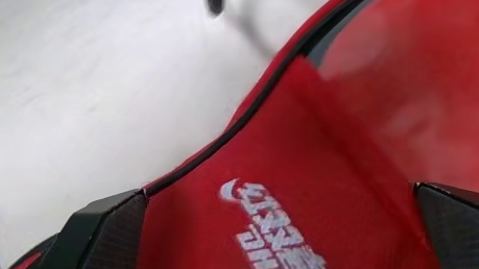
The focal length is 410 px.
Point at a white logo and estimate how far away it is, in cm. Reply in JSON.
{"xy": [286, 264], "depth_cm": 9.5}
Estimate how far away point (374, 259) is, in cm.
9.5
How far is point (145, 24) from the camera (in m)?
0.172
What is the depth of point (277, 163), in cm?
11.0
